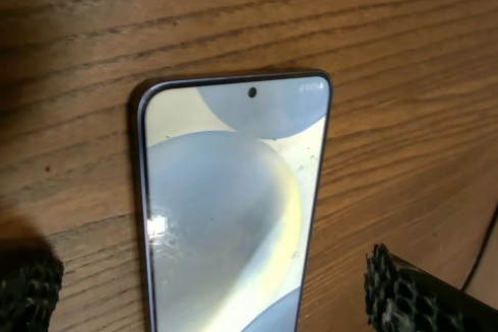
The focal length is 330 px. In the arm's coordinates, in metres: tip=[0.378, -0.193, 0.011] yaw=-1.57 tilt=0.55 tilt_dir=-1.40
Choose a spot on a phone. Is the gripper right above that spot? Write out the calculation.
Phone: at (229, 137)
Where the gripper would land: (181, 233)
Error right in the image ~ 0.018 m
Error up in the image ~ 0.031 m
Image right, in the arm's axes = (cos(yaw), sin(yaw)) = (cos(-1.57), sin(-1.57)) = (0.001, -1.000)
Image up, in the arm's axes = (-sin(yaw), cos(yaw)) = (1.000, 0.001)
Move = error right * image right + error up * image up = 0.018 * (0.001, -1.000) + 0.031 * (1.000, 0.001) = (0.031, -0.018) m
New position = tip + move = (0.378, -0.193) + (0.031, -0.018) = (0.409, -0.211) m
Distance to move = sqrt(0.031**2 + (-0.018)**2) = 0.036 m
Lined up (within 0.02 m)? 0.036 >= 0.02, so no
